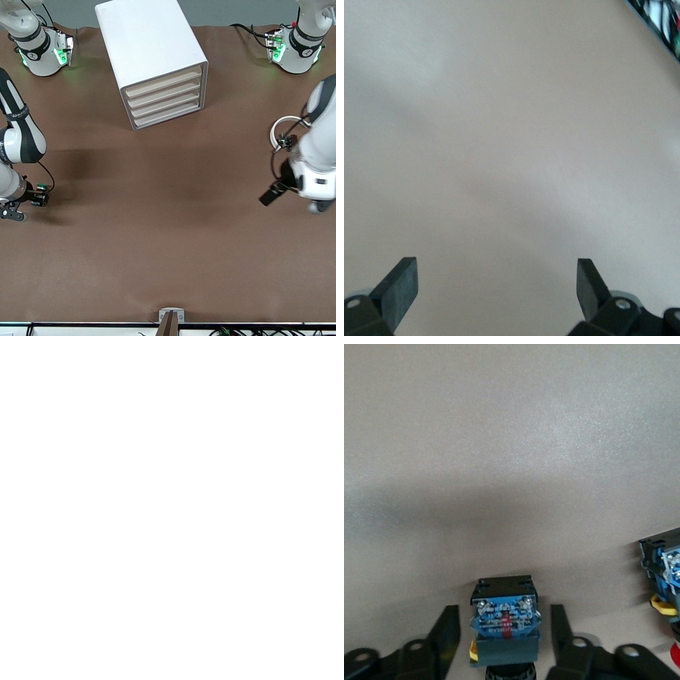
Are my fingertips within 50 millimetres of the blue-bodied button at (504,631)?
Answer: Yes
